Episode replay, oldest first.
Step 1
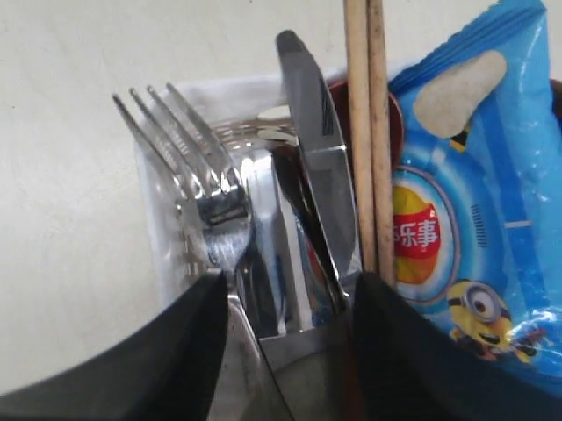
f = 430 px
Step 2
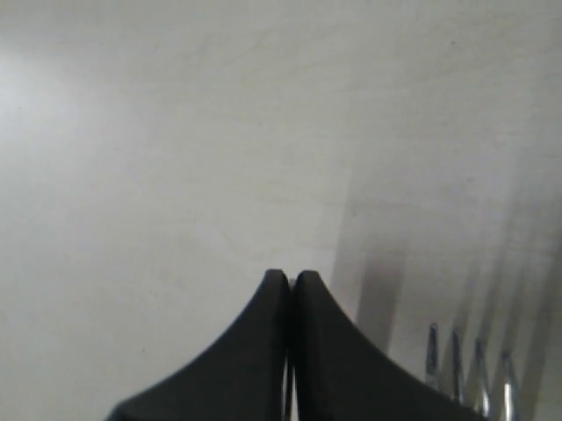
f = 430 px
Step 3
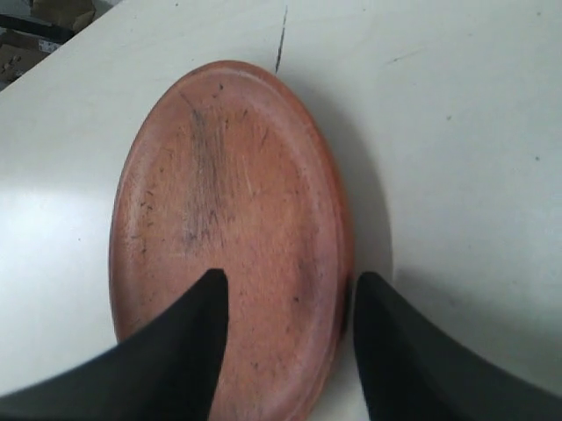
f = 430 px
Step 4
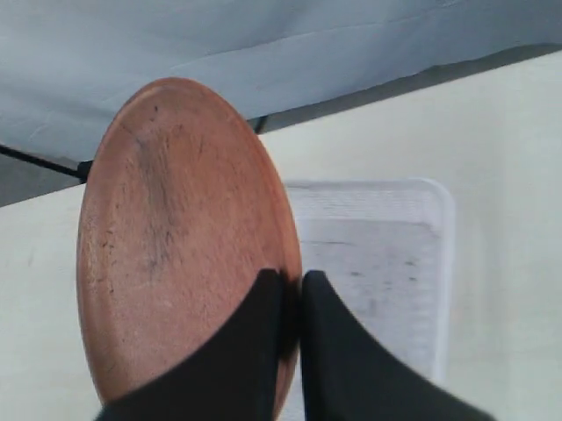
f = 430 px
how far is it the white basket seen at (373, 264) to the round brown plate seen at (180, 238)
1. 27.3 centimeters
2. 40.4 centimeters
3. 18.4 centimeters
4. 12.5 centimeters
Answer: 3
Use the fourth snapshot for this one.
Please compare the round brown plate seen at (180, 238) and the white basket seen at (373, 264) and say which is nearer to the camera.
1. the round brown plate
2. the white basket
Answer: 1
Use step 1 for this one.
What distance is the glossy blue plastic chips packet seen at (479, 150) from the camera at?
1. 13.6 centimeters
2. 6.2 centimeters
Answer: 1
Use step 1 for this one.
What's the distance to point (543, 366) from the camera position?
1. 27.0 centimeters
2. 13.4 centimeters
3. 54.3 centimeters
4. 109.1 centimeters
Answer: 2
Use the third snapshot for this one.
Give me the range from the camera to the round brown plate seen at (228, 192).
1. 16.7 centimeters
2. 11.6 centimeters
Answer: 1
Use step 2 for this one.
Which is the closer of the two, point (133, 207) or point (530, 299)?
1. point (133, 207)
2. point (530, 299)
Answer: 2
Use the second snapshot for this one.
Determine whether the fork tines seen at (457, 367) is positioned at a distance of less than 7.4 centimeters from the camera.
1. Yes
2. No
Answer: 2
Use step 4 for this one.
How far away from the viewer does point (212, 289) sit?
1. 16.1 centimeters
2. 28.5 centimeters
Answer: 1
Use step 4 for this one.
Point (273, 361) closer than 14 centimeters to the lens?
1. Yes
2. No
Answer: 1
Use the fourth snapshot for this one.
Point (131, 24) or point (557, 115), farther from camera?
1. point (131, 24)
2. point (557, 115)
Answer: 1
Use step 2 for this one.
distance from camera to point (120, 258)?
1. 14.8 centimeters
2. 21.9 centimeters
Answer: 2
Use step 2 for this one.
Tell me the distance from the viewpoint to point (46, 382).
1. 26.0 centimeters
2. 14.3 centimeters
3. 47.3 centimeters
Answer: 1
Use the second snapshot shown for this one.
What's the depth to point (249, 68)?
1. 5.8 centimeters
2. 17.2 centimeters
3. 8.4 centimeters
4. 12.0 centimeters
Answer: 2
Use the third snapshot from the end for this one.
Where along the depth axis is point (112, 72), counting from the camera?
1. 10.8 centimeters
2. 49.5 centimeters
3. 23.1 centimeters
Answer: 3
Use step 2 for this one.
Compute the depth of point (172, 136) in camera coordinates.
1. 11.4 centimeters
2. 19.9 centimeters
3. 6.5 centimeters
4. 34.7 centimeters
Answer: 2
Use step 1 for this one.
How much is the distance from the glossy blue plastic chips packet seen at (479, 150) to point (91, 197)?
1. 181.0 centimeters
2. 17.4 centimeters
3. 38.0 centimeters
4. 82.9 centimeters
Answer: 2
